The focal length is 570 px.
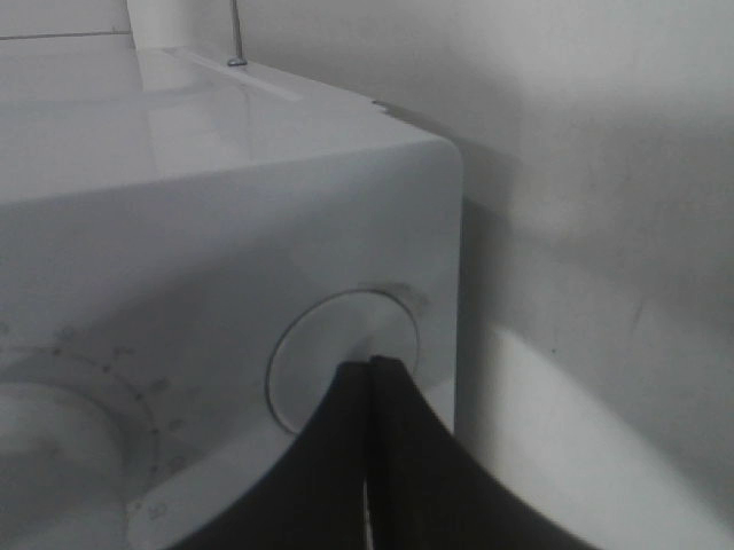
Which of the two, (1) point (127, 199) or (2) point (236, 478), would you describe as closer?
(1) point (127, 199)

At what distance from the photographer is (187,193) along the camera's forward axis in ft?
0.323

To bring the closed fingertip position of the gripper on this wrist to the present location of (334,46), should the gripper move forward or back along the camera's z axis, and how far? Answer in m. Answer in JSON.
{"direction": "forward", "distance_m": 0.089}

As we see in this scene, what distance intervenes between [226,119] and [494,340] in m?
0.088

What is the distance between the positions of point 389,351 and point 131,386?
53mm

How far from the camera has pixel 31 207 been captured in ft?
0.293

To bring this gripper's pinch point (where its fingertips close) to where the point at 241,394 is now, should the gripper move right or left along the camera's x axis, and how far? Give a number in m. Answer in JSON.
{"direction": "left", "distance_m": 0.025}

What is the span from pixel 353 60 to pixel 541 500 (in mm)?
146

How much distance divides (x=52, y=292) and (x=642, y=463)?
109mm

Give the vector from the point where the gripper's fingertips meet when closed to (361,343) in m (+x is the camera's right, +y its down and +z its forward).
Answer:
(-0.001, -0.012, 0.002)

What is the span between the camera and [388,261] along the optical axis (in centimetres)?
12.1

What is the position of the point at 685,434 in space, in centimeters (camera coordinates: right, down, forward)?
(5.4, 3.1, 9.8)

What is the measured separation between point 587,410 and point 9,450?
0.105 meters

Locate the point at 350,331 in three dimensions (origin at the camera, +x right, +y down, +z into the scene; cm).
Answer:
(-0.4, 1.7, 12.1)

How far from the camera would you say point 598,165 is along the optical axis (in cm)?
10.5

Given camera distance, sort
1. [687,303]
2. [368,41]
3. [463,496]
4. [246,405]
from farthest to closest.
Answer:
[368,41], [246,405], [687,303], [463,496]

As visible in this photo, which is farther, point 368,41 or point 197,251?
point 368,41

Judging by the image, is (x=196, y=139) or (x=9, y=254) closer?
(x=9, y=254)

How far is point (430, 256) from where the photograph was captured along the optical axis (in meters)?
0.125

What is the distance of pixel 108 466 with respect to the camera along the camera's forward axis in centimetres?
9.4

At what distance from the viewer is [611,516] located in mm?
119

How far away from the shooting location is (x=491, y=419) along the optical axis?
15.7 cm

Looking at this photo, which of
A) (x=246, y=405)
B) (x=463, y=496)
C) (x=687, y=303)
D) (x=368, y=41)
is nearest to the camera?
(x=463, y=496)

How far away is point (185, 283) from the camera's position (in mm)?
103

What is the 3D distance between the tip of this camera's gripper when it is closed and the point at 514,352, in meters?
0.042

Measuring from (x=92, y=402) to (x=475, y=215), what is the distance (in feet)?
0.311

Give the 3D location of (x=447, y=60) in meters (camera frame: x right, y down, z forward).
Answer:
(0.020, -0.048, 0.144)
